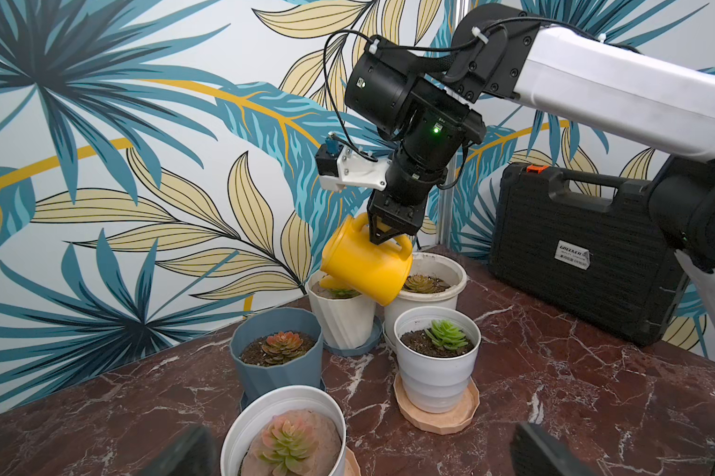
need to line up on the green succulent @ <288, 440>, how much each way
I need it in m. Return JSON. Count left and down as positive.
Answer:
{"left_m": 0.078, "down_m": 0.226}
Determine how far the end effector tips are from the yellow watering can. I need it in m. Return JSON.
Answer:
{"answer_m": 0.373}
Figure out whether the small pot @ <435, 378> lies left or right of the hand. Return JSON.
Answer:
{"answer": "right"}
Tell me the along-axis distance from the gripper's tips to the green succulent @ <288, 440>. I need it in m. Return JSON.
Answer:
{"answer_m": 0.156}
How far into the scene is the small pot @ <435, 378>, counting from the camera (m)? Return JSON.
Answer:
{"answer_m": 0.444}
